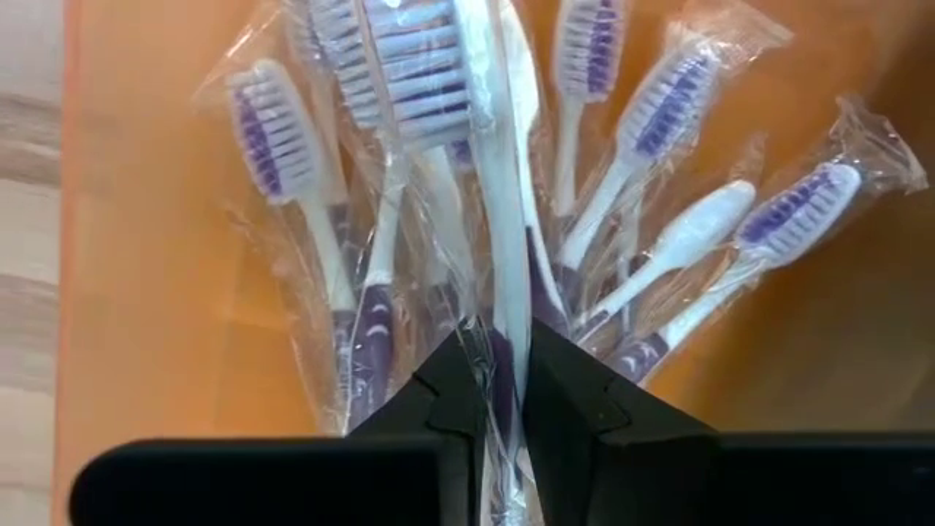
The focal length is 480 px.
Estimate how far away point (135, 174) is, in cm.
13.5
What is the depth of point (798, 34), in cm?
13.0
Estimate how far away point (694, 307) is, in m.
0.14
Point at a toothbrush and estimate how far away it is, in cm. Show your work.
Position in the image: (699, 228)
Endpoints: (580, 332), (751, 185)
Apparent size = √((751 − 580)² + (332 − 185)²) = 225 px
Real size ≈ 6.1 cm
Depth = focal length × real size / apparent size = 480 × 6.1 / 225 = 13.0 cm
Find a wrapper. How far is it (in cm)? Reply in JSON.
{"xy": [783, 228], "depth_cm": 12.1}
